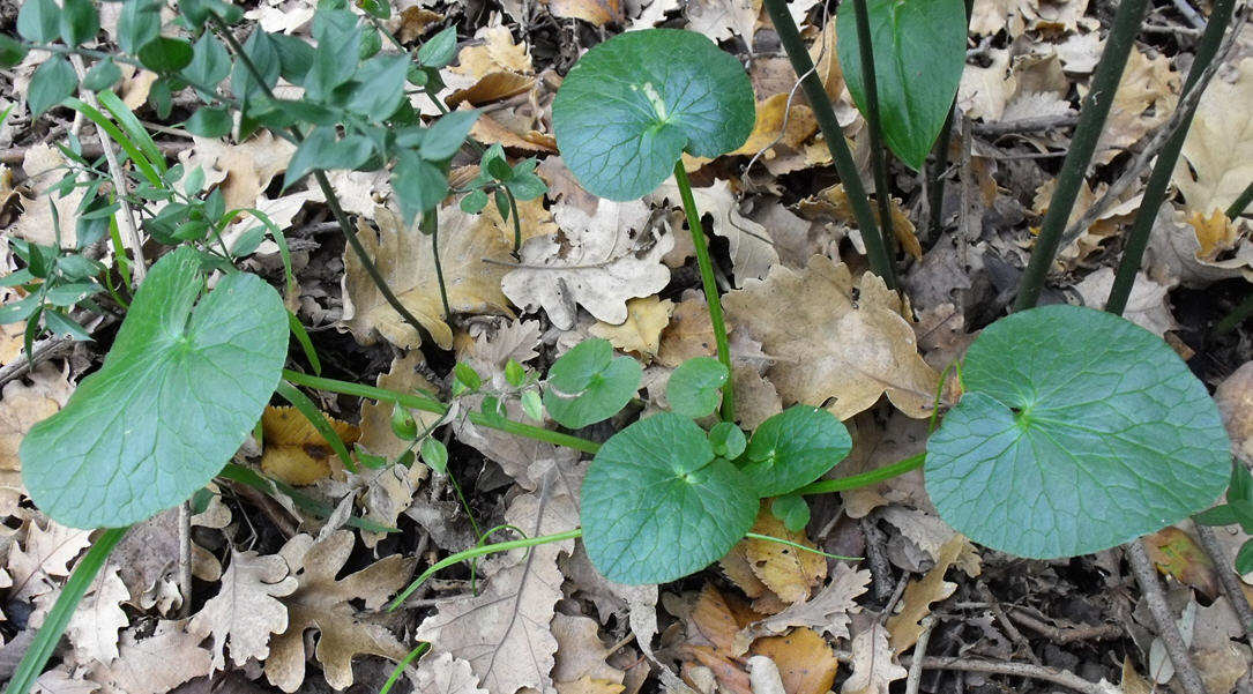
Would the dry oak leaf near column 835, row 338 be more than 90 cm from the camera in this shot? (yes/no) no
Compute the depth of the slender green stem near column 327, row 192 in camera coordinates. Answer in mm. The depth is 351 mm.
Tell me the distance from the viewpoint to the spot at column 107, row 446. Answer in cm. It's 33 cm away.
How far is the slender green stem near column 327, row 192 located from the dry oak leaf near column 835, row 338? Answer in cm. Estimated: 19 cm.
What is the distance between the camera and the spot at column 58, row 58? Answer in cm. Approximately 28 cm.
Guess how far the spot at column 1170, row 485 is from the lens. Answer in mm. 308 mm.
